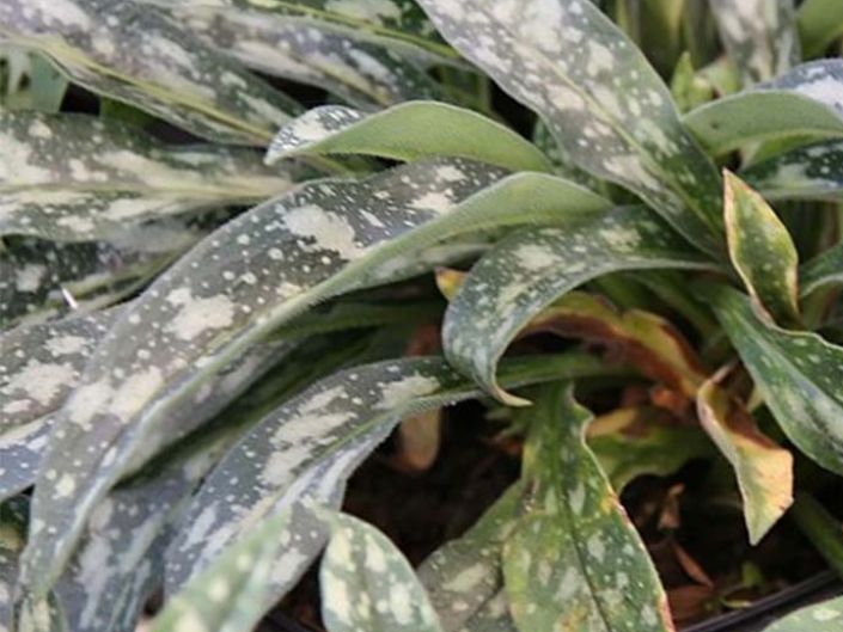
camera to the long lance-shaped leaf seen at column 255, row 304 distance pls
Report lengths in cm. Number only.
57
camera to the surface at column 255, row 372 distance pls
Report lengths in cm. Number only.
65
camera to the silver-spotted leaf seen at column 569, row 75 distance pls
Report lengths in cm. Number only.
60
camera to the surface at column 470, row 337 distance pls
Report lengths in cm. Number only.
59
